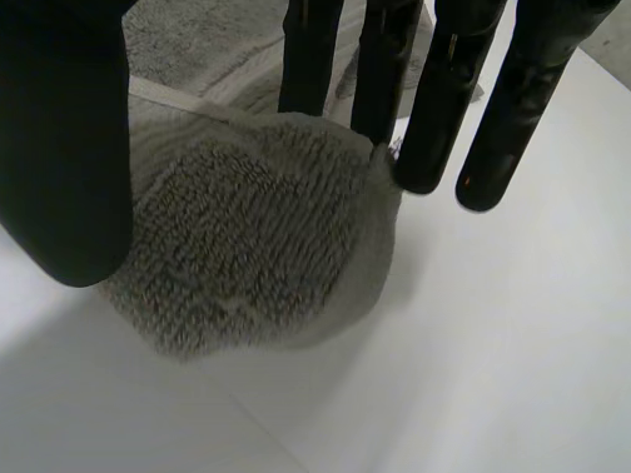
* **nearer to lens (the spot at column 564, row 252 / the spot at column 11, row 419):** The spot at column 11, row 419
* **the spot at column 89, row 469 observed depth:** 0.119 m
* **nearest pick (the spot at column 561, row 458, the spot at column 13, row 279):** The spot at column 13, row 279
